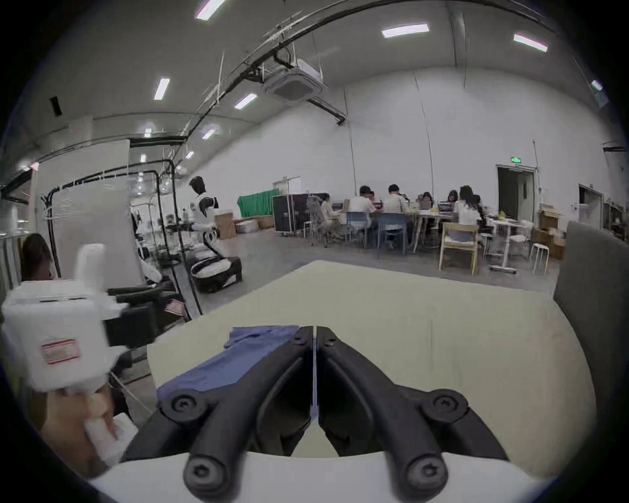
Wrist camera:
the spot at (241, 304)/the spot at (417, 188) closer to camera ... The spot at (241, 304).
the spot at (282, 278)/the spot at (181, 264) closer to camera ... The spot at (282, 278).
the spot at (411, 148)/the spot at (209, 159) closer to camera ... The spot at (411, 148).
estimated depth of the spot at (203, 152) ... 27.3 ft.
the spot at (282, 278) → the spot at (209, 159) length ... 36.0 ft.
